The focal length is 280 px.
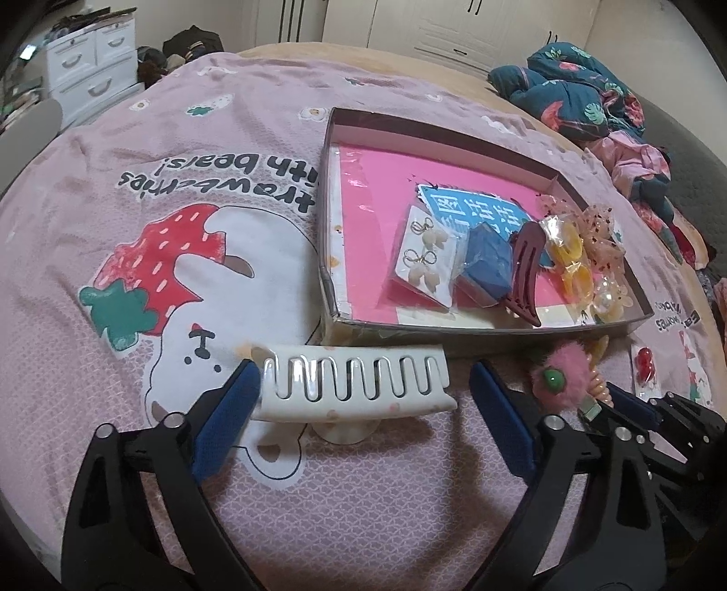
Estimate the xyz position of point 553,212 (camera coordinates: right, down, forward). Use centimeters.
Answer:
(19.3, -7.8, 22.8)

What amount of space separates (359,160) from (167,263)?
0.183 m

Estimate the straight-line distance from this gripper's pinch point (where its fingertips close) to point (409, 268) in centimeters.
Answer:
5.6

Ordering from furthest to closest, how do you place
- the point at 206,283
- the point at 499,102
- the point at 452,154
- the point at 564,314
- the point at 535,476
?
1. the point at 499,102
2. the point at 452,154
3. the point at 564,314
4. the point at 206,283
5. the point at 535,476

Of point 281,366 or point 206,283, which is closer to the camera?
point 281,366

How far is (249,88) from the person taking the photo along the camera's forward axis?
1.026 ft

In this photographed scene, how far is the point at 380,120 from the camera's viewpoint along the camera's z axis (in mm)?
237

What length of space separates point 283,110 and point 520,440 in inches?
14.04

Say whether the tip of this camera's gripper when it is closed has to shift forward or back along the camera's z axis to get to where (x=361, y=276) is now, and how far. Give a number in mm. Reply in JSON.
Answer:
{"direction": "forward", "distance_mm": 27}

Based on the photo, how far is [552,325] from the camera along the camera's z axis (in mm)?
166

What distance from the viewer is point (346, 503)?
0.087 m

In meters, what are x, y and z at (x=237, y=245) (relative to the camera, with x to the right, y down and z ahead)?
(-0.075, -0.027, 0.154)

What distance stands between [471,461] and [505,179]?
1.012ft

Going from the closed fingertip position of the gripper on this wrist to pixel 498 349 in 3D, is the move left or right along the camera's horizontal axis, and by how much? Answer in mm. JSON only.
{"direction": "right", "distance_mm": 68}

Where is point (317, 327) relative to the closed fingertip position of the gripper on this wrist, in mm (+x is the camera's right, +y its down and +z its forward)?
(-22, -16, 4)

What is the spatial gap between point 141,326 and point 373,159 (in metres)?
0.230

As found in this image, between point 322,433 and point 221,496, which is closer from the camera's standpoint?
point 221,496

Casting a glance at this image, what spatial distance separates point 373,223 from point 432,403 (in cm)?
12.8

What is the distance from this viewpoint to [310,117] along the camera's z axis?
0.265 metres

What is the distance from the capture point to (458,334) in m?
0.105

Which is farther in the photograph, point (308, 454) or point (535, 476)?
point (308, 454)

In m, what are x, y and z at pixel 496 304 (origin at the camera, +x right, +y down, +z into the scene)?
(0.084, 0.009, 0.161)

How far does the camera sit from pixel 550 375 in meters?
0.112

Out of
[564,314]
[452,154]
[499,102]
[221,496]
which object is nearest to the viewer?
[221,496]

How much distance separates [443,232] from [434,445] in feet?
0.416

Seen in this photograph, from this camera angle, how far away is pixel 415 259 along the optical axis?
0.508 feet

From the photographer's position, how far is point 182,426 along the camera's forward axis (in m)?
0.059
